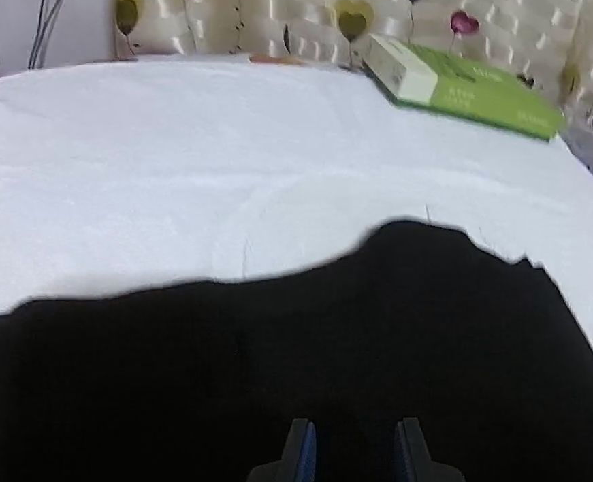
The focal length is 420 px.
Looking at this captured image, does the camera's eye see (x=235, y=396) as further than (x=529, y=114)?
No

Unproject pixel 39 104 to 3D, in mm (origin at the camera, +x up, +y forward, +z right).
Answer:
(136, 320, -236)

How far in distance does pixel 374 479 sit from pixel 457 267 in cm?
13.0

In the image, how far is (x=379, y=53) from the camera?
456 mm

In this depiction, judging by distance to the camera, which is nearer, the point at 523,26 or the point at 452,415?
the point at 452,415

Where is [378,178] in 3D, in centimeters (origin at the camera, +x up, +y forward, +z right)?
(4.7, 29.8, 5.8)

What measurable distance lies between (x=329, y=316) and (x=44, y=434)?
0.127 metres

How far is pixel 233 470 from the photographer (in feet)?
0.411

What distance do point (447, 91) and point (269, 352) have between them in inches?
14.39

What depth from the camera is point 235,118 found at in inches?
13.00

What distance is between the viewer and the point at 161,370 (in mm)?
148

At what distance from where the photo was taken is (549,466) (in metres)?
0.138

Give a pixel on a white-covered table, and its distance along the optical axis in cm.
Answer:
(223,161), 27.9 cm

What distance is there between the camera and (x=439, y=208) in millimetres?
285

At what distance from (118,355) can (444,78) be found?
0.400 m

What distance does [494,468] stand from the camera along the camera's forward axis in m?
0.136

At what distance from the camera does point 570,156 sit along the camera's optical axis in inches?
18.30

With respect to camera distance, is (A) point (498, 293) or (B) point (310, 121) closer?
(A) point (498, 293)
